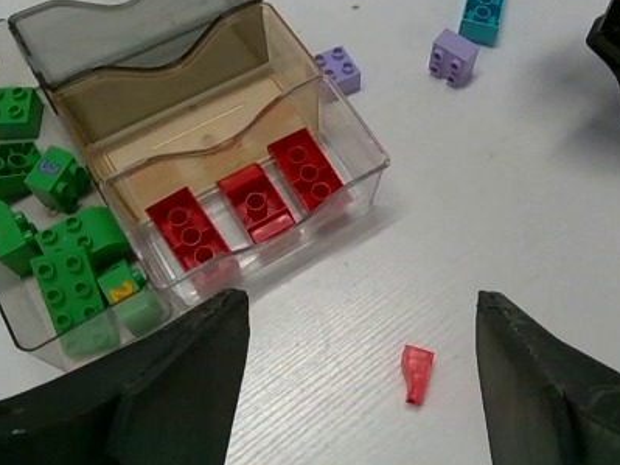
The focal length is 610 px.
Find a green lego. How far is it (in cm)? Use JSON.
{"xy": [14, 109], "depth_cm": 43.1}
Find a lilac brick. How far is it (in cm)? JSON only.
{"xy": [452, 52], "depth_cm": 47.1}
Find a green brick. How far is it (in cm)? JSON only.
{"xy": [11, 237], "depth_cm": 37.8}
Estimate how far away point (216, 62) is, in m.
0.453
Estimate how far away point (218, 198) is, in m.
0.437
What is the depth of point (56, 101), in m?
0.387
